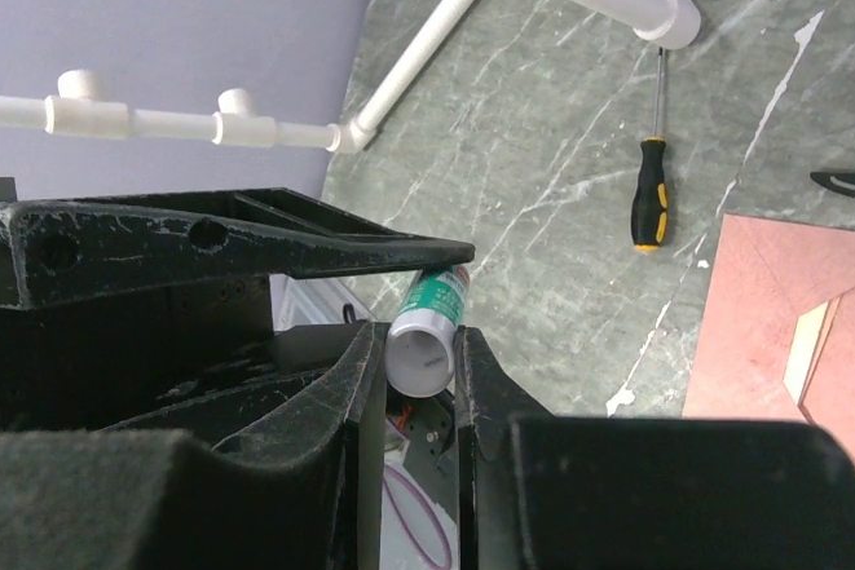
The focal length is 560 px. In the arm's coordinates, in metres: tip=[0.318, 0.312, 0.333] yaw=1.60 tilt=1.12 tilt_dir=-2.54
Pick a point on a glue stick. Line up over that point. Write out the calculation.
Glue stick: at (430, 314)
Going straight down, the gripper lands at: (810, 288)
Gap right in the picture ≈ 0.005 m, ignoring height (the point only appears left of the landing spot because of the viewpoint)
Gap up in the picture ≈ 0.006 m, ignoring height (the point only appears below the landing spot because of the viewpoint)
Picture right, in the arm's axes = (cos(yaw), sin(yaw)) = (cos(1.60), sin(1.60)) = (-0.029, 1.000)
Picture up, in the arm's axes = (-sin(yaw), cos(yaw)) = (-1.000, -0.029)
Move = gap right * picture right + gap up * picture up = 0.005 * (-0.029, 1.000) + 0.006 * (-1.000, -0.029) = (-0.006, 0.005) m
Target = tip + move = (0.318, 0.312) + (-0.006, 0.005) = (0.312, 0.317) m
Distance to move = sqrt((-0.006)^2 + 0.005^2) = 0.008 m
Lined up already (within 0.02 m)? 0.008 < 0.02, so yes
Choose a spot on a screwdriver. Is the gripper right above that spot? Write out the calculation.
Screwdriver: at (651, 195)
Going straight down, the gripper lands at: (810, 288)
Gap right in the picture ≈ -0.098 m
Gap up in the picture ≈ 0.066 m
Picture right, in the arm's axes = (cos(yaw), sin(yaw)) = (cos(1.60), sin(1.60)) = (-0.029, 1.000)
Picture up, in the arm's axes = (-sin(yaw), cos(yaw)) = (-1.000, -0.029)
Move = gap right * picture right + gap up * picture up = -0.098 * (-0.029, 1.000) + 0.066 * (-1.000, -0.029) = (-0.063, -0.100) m
Target = tip + move = (0.318, 0.312) + (-0.063, -0.100) = (0.255, 0.212) m
Distance to move = sqrt((-0.063)^2 + (-0.100)^2) = 0.118 m
Lined up (within 0.02 m)? 0.118 >= 0.02, so no
